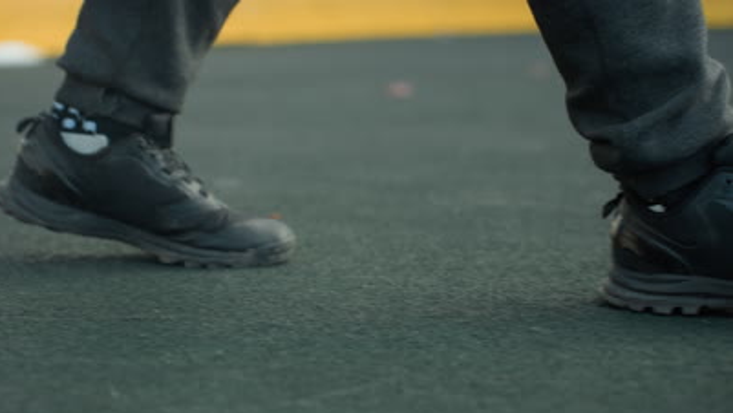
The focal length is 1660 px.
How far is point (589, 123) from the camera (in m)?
1.394
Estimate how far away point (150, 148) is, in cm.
158.4
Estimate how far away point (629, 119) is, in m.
1.368
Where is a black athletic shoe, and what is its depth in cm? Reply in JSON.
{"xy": [132, 200], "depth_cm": 158.5}
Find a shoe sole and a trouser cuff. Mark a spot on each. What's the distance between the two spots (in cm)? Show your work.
Shoe sole: pixel (125, 232), depth ≈ 160.5 cm
Trouser cuff: pixel (116, 108), depth ≈ 155.5 cm
Difference in the image plane ≈ 11.6 cm
Depth difference = 160.5 - 155.5 = 5.0 cm
Distance = √(difference in the image plane² + depth difference²) = √(11.6² + 5.0²) = 12.6 cm
